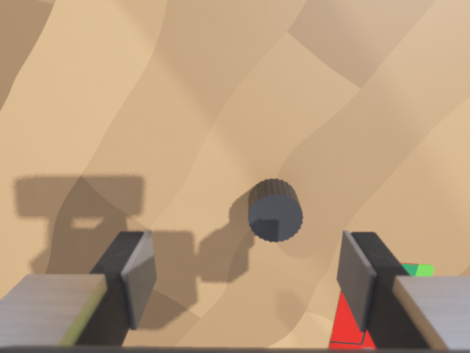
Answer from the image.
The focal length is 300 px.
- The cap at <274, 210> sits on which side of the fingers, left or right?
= right
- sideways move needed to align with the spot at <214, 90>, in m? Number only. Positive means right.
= -0.016
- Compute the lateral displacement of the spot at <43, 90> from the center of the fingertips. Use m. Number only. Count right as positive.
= -0.108
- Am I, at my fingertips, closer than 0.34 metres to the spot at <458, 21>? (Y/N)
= Y.
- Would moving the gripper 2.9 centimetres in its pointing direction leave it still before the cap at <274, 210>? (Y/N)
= Y.
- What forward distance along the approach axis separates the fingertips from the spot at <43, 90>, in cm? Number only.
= 7.4
